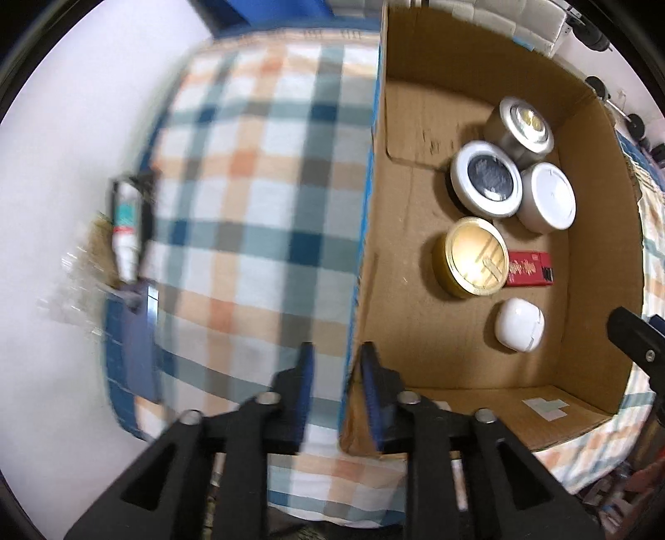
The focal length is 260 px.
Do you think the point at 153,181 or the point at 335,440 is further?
the point at 153,181

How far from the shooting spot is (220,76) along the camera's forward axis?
0.719ft

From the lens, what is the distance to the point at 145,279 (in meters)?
0.23

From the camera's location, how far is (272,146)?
21.5 cm

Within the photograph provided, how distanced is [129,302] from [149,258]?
60mm

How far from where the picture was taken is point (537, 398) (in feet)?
0.53

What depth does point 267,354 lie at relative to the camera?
21.3cm

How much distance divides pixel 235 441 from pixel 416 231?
7.65 inches

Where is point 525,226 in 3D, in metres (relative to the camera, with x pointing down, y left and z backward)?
(-0.055, -0.189, -0.196)

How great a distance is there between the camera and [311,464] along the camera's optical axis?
208mm

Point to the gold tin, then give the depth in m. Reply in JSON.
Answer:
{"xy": [472, 256], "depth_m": 0.169}

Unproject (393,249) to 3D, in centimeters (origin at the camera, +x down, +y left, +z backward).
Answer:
(-2.6, -4.8, -20.2)

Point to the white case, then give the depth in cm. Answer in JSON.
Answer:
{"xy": [518, 326], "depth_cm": 17.0}

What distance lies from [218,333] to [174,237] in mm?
111

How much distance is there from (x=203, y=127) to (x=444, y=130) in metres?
0.26

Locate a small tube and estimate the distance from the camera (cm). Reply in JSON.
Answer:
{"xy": [125, 233], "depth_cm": 21.6}

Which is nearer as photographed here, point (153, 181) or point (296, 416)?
point (296, 416)

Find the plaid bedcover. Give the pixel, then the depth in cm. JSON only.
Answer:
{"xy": [258, 200], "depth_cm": 21.5}

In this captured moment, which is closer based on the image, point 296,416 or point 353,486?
point 296,416

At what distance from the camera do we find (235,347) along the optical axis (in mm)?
214

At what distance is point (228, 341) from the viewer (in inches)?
8.46
